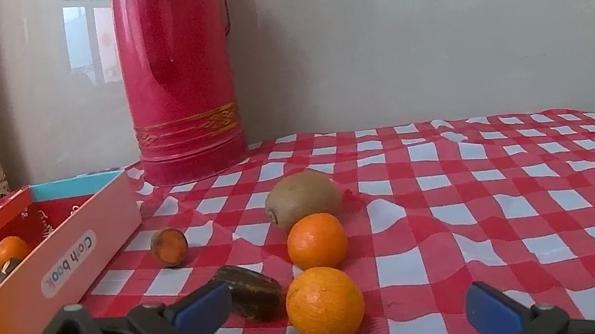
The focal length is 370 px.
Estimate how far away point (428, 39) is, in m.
0.491
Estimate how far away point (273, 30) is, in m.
0.482
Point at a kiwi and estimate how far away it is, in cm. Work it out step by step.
Location: (303, 196)
Edges: (266, 212), (337, 185)
Apparent size = √((337 − 266)² + (212 − 185)²) = 76 px
True size ≈ 5.6 cm
Distance from the camera = focal length × true size ÷ apparent size = 370 × 5.6 ÷ 76 = 27.3 cm
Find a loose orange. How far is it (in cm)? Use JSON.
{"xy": [325, 305], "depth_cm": 16.2}
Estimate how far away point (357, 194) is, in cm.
31.6
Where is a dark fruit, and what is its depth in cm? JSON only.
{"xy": [254, 292], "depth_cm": 18.5}
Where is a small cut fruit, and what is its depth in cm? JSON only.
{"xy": [169, 246], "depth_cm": 24.4}
